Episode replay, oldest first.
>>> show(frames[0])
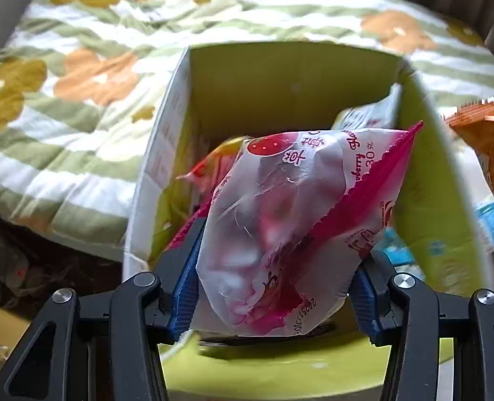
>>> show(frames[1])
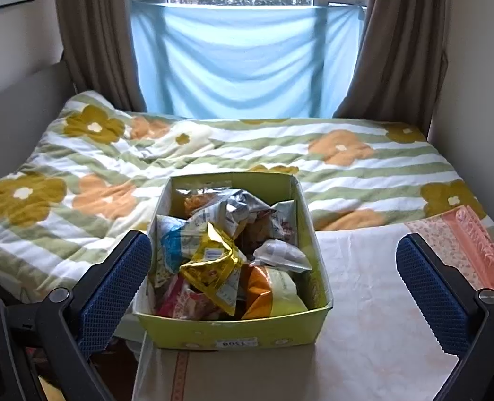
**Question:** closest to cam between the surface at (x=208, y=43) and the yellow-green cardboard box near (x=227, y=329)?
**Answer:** The yellow-green cardboard box near (x=227, y=329).

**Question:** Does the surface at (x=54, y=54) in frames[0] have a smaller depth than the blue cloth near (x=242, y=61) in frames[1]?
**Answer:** Yes.

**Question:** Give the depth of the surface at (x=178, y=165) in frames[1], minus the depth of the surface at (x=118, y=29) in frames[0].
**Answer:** 456 mm.

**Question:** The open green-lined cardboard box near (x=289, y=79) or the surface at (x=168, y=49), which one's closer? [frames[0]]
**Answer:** The open green-lined cardboard box near (x=289, y=79).

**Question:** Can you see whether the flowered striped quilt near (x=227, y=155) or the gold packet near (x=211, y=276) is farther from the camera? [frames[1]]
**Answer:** The flowered striped quilt.

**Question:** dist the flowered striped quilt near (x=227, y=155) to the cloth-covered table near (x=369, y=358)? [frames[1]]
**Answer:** About 1048 mm.

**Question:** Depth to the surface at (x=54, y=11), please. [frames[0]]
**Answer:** About 684 mm.

